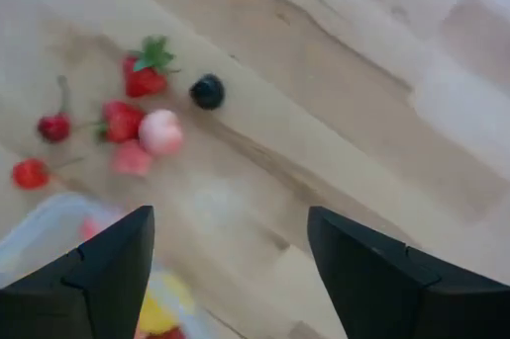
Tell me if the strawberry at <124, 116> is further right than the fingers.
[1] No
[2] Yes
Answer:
1
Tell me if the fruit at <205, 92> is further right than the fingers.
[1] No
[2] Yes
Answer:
1
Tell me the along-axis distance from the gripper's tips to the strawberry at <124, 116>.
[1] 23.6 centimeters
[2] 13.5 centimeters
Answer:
2
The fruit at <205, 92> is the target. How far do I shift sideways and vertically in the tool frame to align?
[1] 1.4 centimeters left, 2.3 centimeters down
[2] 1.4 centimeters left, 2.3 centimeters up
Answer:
2
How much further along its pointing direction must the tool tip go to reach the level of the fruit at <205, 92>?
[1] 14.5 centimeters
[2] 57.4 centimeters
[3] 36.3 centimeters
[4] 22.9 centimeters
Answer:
1
